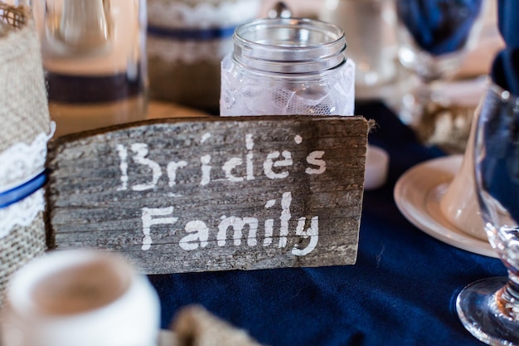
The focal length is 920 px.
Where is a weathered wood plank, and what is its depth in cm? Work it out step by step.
Pixel: (213, 191)
Endpoints: (49, 193), (362, 188)
Apparent size = sqrt((362 - 49)^2 + (193 - 188)^2) = 313 px
Physical size: about 17.8 cm
Depth = focal length * physical size / apparent size = 920 * 17.8 / 313 = 52.3 cm
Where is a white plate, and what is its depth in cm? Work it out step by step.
Pixel: (427, 202)
Endpoints: (411, 168), (491, 256)
Apparent size = sqrt((491 - 411)^2 + (256 - 168)^2) = 119 px
Physical size: about 8.2 cm
Depth = focal length * physical size / apparent size = 920 * 8.2 / 119 = 63.4 cm
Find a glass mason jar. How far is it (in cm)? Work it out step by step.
Pixel: (288, 70)
Endpoints: (221, 71), (354, 68)
Apparent size = sqrt((354 - 221)^2 + (71 - 68)^2) = 133 px
Physical size: about 7.9 cm
Depth = focal length * physical size / apparent size = 920 * 7.9 / 133 = 54.6 cm
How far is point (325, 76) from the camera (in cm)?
54.9
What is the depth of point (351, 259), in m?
0.557
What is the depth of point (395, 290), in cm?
54.2
